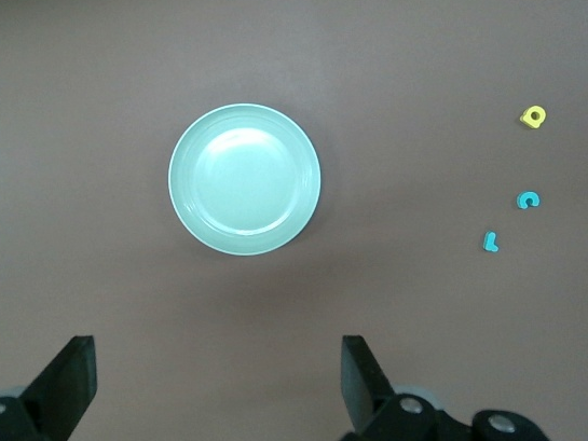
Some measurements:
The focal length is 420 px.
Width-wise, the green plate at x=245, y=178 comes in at 198 mm.
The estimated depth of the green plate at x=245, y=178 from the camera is 561 mm.
